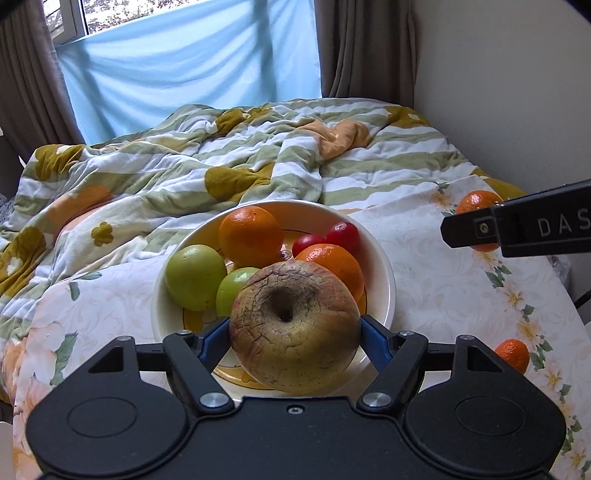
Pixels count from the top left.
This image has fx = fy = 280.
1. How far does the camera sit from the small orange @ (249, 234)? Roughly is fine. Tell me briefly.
Somewhere near 228 mm.
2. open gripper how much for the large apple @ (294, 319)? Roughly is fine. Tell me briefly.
Around 60 mm across.
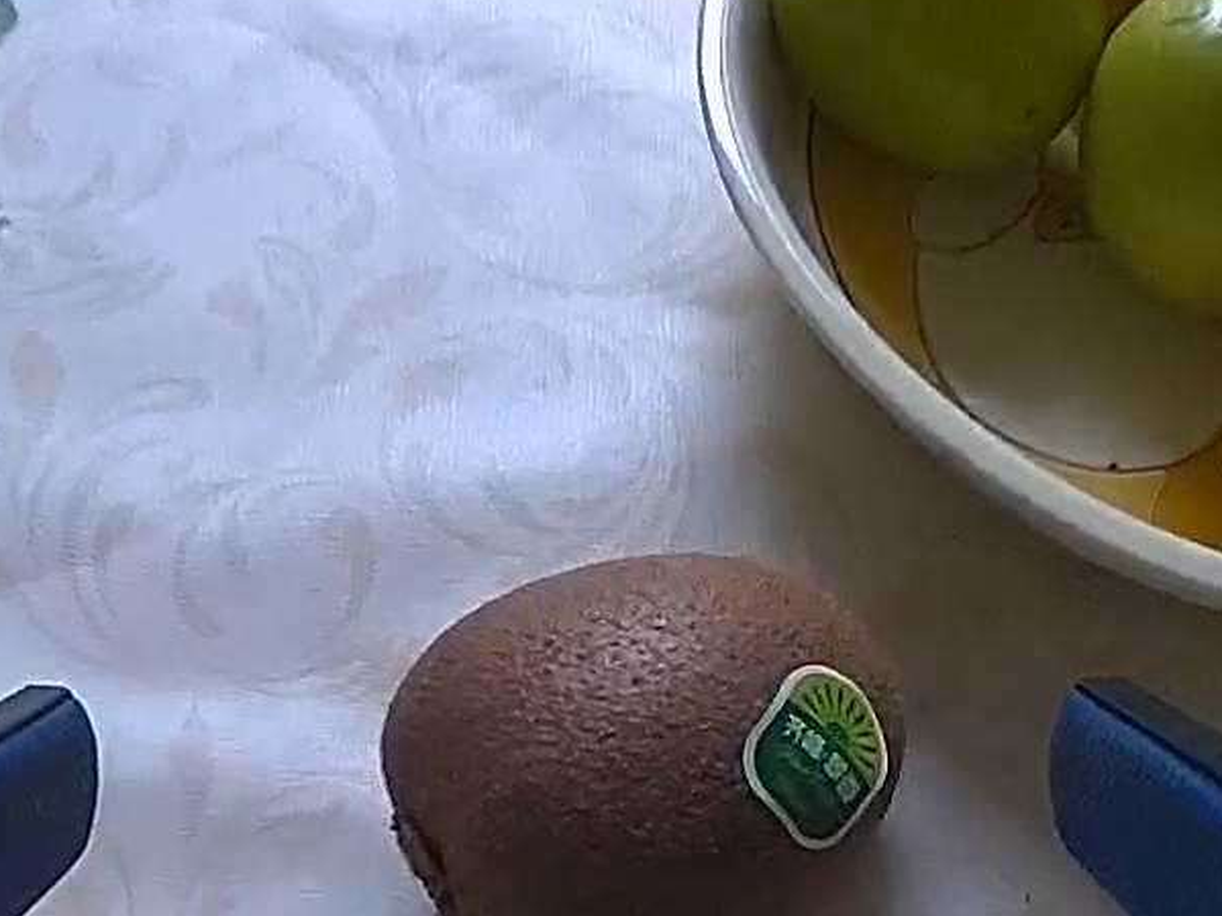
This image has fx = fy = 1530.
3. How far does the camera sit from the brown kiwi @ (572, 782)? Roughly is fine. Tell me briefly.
Somewhere near 159 mm.
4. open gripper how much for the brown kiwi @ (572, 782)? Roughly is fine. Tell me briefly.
Around 60 mm across.
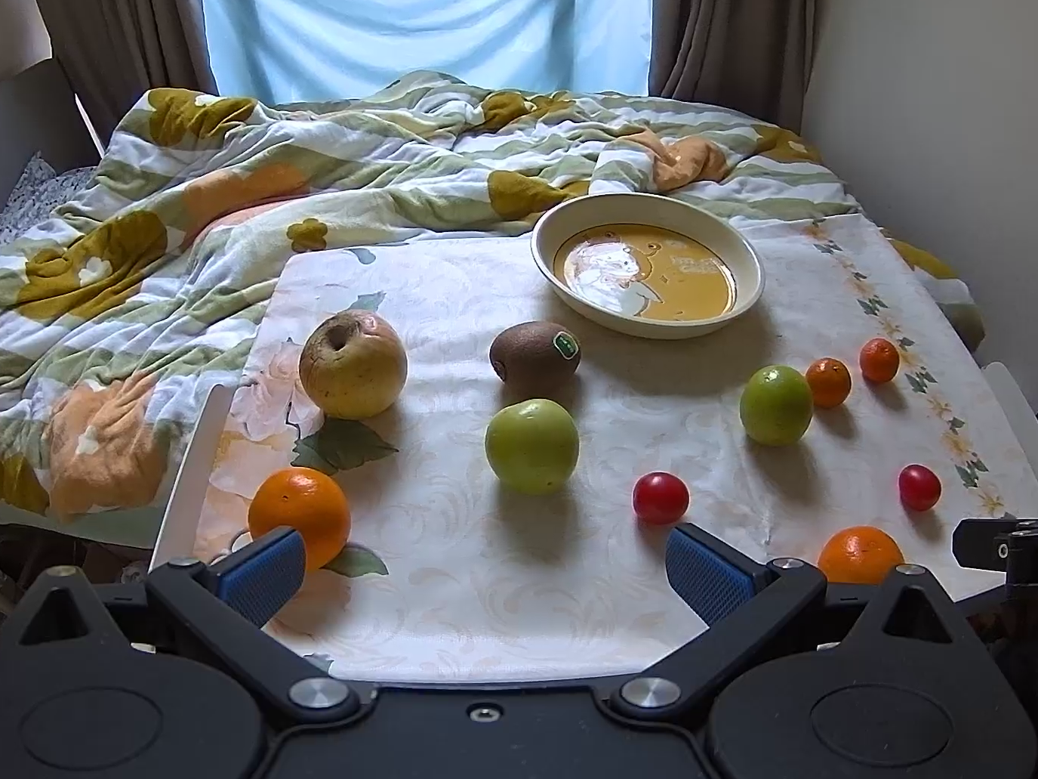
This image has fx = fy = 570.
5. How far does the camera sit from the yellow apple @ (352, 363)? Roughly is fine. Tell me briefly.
Somewhere near 335 mm.
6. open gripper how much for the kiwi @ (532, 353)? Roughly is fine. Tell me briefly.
Around 59 mm across.
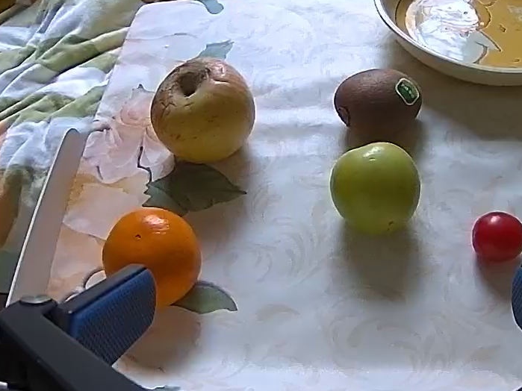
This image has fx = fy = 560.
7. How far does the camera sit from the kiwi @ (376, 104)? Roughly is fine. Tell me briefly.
Somewhere near 373 mm.
